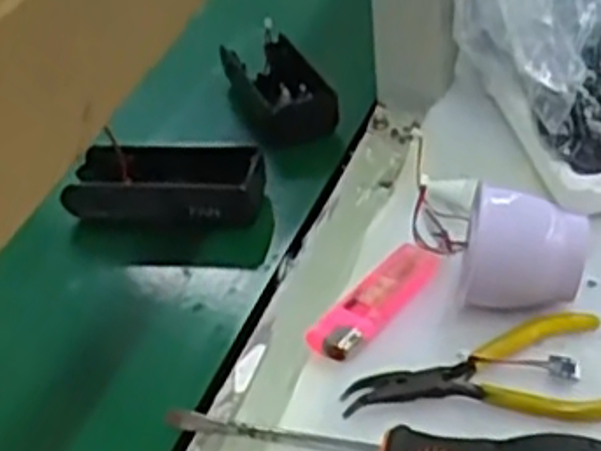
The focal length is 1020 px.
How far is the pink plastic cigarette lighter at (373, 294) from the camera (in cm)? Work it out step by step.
Opposite edges: (318, 354), (430, 251)
Actual size: about 7.0 cm
Apparent size = sqrt((430 - 318)^2 + (354 - 251)^2) = 152 px
Distance from the camera = focal length * actual size / apparent size = 1020 * 7.0 / 152 = 47.0 cm
